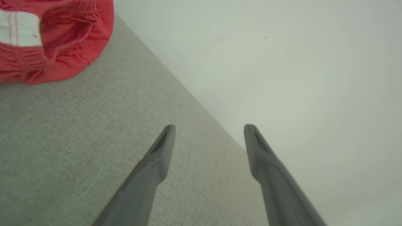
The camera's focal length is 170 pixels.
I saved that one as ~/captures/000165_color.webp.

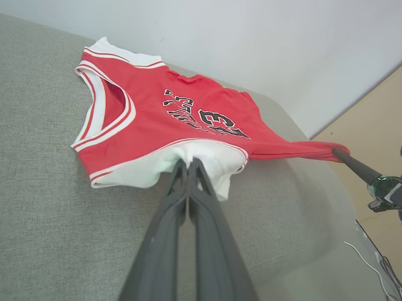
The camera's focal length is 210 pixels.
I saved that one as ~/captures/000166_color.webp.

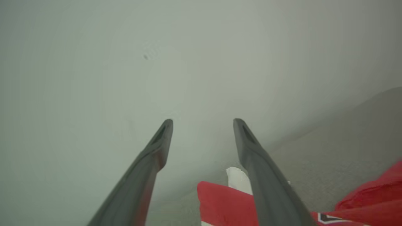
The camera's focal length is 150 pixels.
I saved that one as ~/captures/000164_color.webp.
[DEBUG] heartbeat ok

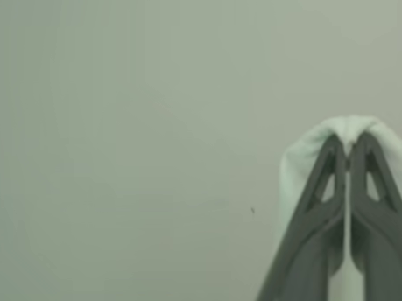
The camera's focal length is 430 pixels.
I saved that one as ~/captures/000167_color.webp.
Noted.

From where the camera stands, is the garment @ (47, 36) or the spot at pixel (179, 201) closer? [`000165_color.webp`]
the garment @ (47, 36)
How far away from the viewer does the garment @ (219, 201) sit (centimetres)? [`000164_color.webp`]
21.7 cm
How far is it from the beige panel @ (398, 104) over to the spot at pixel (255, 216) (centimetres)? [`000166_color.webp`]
133.1 cm
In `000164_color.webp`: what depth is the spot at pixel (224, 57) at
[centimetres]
34.9 cm
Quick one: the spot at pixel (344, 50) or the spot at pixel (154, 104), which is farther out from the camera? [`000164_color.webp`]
the spot at pixel (344, 50)
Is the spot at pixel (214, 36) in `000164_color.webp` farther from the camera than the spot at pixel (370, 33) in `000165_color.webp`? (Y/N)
N
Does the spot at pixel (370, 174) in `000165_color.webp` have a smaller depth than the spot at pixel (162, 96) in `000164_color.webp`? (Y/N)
N
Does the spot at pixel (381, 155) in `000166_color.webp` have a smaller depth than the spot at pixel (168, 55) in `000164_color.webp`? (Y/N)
N
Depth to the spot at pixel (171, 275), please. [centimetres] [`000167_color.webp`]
53.5 cm
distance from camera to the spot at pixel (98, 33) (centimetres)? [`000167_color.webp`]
45.8 cm
